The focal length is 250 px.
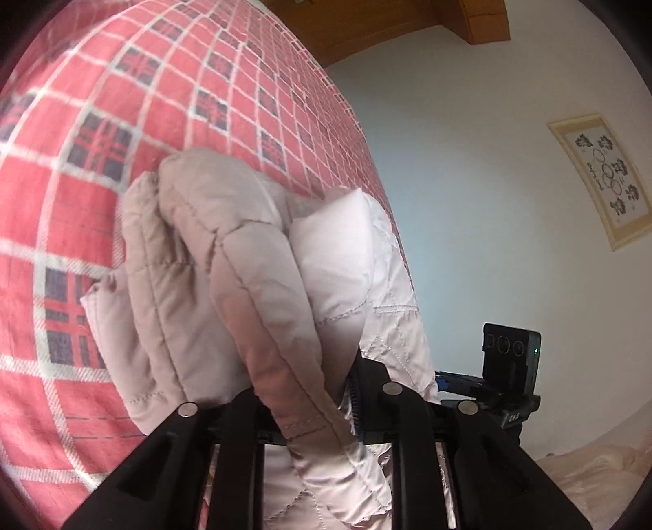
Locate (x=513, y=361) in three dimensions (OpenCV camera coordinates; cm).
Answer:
(22.5, 10.1, 22.7)

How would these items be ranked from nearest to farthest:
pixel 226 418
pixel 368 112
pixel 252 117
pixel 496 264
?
pixel 226 418 < pixel 252 117 < pixel 496 264 < pixel 368 112

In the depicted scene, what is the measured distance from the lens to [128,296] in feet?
0.308

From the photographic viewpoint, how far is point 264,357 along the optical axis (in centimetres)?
7.7

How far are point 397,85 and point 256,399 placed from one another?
7.415 feet

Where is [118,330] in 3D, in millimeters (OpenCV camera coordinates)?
(-97, 25, 85)

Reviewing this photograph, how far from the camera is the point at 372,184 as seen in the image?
0.762 metres

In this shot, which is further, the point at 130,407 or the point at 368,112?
the point at 368,112

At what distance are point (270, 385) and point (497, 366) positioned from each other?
30.9 cm

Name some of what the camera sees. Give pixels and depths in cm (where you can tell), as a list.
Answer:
- pale beige quilted jacket (228, 260): 8.3 cm
- red checked sheet (80, 203)

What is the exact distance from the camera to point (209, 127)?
18.0cm

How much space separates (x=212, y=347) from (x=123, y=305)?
0.051 m

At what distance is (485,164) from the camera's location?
46.04 inches

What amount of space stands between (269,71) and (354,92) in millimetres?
1954

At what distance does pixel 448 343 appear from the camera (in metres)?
1.229

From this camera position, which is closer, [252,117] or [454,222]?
[252,117]

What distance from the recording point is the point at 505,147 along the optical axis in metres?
1.092

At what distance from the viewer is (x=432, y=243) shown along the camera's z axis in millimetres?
1324
